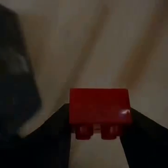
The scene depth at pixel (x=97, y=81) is 21.5 centimeters.
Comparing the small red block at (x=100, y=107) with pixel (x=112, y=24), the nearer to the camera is the small red block at (x=100, y=107).
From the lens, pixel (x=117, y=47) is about 19.9 centimeters away.
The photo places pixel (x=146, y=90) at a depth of 19.8 centimeters.
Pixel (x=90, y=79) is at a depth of 21.8 centimeters.
